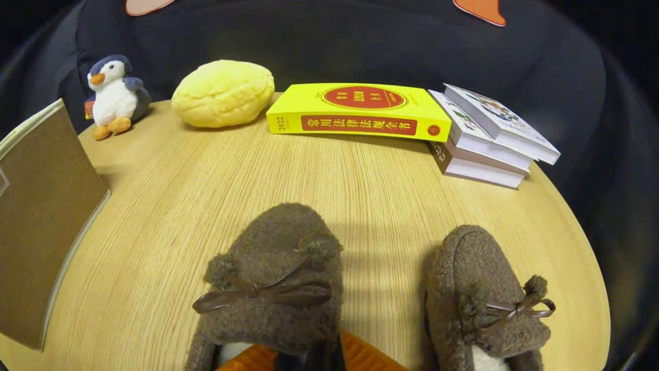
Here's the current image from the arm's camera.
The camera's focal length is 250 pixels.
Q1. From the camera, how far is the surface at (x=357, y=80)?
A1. Approximately 57.4 cm.

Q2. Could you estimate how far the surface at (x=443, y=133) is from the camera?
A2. Approximately 34.0 cm.

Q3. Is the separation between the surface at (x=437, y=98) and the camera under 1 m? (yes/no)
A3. Yes.

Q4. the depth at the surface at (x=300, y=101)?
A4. Approximately 38.6 cm.

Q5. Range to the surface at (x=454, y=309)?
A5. Approximately 11.8 cm.

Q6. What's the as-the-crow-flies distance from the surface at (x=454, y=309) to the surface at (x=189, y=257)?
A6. Approximately 21.5 cm.

